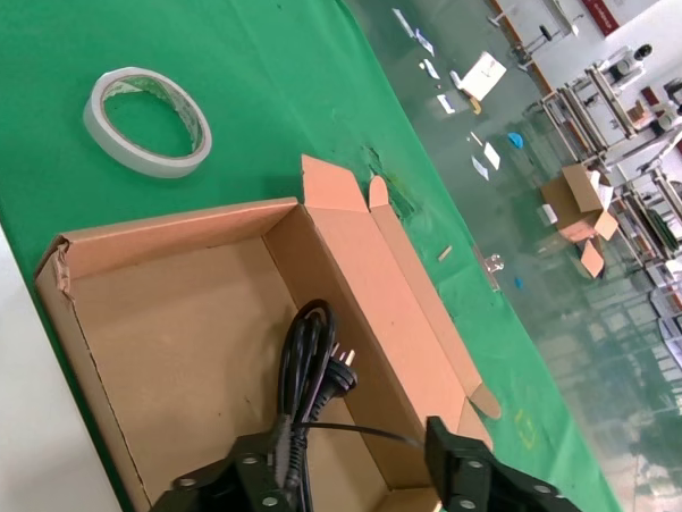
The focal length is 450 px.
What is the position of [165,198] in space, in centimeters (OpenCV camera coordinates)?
(-12.9, -4.2, 32.4)

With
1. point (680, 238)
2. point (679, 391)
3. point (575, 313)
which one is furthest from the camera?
point (680, 238)

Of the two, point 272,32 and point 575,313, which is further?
point 575,313

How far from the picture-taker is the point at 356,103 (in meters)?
0.615

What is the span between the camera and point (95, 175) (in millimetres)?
293

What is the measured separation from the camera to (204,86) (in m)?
0.411

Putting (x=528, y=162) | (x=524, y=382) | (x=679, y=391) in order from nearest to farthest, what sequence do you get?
(x=524, y=382) → (x=528, y=162) → (x=679, y=391)

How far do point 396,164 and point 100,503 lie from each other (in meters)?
0.513

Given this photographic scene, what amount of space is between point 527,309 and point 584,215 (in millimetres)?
1323

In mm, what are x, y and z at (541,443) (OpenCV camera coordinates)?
(254, 237, 558)

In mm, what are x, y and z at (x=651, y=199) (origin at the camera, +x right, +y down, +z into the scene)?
(4053, -739, 5805)

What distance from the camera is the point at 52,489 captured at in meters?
0.200

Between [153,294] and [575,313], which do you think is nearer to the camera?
[153,294]

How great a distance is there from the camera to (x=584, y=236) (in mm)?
3929

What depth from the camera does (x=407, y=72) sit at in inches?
126.62

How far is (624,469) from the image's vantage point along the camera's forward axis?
119.05 inches

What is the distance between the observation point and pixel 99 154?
0.990 feet

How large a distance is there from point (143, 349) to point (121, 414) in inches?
1.56

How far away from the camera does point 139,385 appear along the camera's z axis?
25.1 cm

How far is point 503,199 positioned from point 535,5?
14.235ft

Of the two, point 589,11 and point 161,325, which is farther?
point 589,11

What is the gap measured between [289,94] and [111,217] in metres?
0.285

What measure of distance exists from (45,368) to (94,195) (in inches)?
4.61
